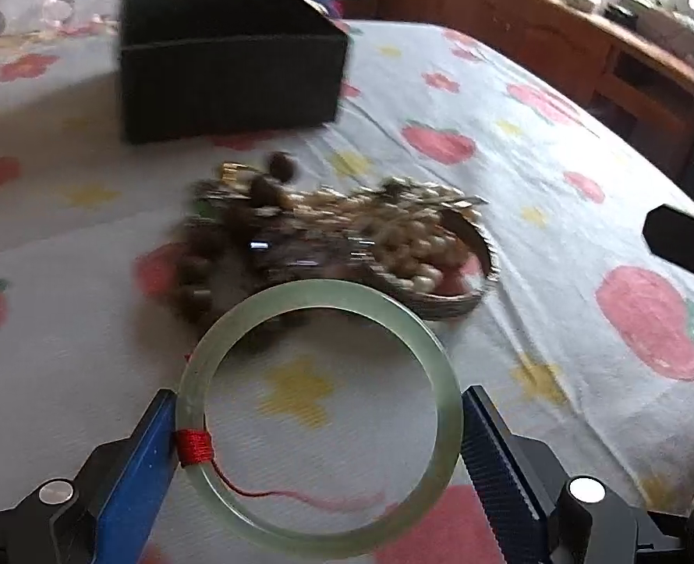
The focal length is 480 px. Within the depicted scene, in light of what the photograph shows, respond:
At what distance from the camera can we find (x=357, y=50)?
0.389m

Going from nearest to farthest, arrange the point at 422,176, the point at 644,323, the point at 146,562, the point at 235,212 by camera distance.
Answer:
the point at 146,562 → the point at 235,212 → the point at 644,323 → the point at 422,176

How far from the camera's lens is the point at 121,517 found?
70mm

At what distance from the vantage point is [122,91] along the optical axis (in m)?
0.209

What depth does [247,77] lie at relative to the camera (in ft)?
0.764

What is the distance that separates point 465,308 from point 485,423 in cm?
9.2

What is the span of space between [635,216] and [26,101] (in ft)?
1.392

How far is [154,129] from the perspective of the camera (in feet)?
0.765

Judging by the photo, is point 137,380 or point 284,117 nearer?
point 137,380

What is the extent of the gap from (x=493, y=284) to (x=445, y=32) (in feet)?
1.389

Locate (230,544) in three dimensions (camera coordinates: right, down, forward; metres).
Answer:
(-0.031, 0.073, 0.116)

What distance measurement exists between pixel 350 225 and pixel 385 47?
30.0cm

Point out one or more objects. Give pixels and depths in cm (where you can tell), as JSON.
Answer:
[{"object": "black open box", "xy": [230, 66], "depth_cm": 22.4}, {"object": "pale green jade bangle", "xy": [433, 367]}]

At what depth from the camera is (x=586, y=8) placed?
3.904 feet

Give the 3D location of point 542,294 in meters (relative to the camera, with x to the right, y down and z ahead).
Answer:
(0.090, 0.006, 0.209)

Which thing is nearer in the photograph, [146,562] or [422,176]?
[146,562]

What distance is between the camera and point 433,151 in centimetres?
28.0

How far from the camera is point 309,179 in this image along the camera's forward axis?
0.777ft
